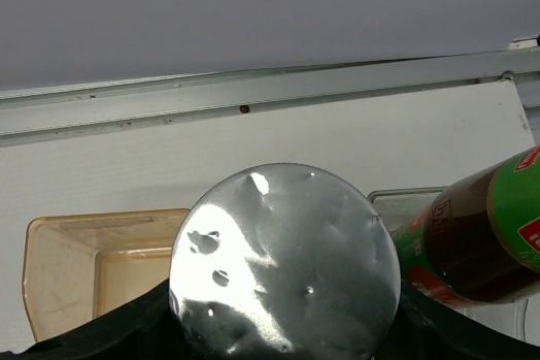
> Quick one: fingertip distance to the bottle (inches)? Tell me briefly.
3.1 inches in a straight line.
